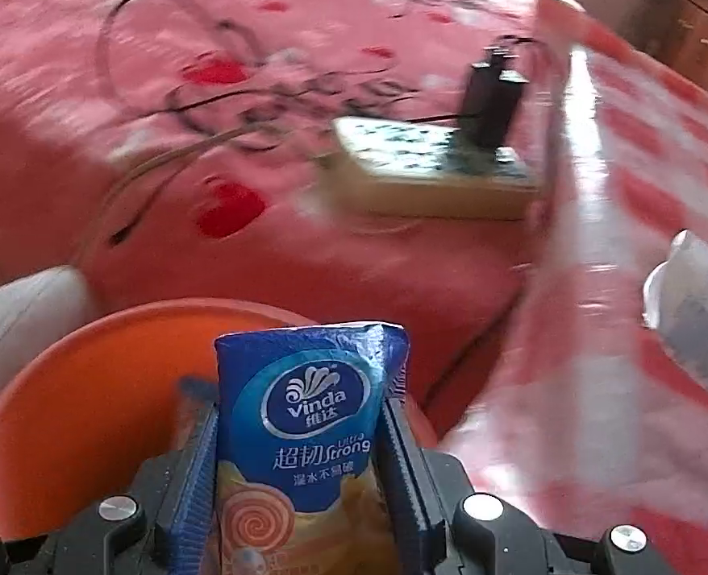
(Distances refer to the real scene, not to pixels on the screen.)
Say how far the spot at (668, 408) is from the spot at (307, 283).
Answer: 21.0 centimetres
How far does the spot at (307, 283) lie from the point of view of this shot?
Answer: 29.8 centimetres
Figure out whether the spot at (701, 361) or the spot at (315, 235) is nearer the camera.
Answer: the spot at (701, 361)
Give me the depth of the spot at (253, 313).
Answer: 23.2 centimetres
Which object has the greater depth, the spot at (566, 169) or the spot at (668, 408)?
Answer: the spot at (566, 169)
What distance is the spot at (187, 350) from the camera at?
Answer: 24.4 centimetres
